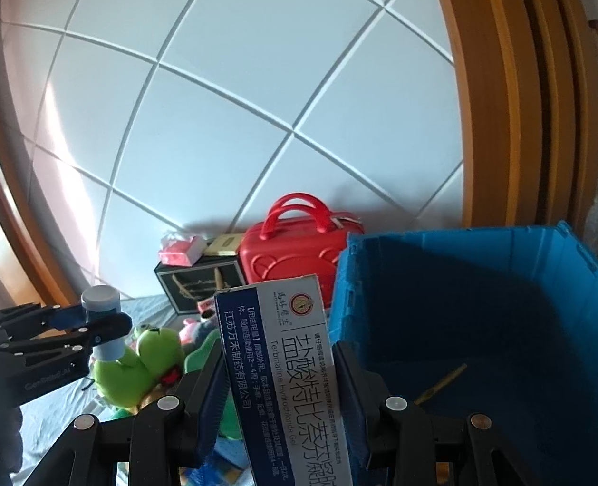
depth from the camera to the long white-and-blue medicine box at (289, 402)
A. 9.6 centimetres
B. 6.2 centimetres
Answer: A
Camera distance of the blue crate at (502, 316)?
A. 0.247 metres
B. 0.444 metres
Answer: B
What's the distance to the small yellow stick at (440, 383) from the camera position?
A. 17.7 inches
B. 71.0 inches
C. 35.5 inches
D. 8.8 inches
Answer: A
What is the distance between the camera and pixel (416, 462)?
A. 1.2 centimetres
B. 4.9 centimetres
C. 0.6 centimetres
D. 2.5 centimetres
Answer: B
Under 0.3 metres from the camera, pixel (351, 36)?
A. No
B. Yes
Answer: A
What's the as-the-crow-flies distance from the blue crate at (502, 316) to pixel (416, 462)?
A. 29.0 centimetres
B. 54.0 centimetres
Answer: B
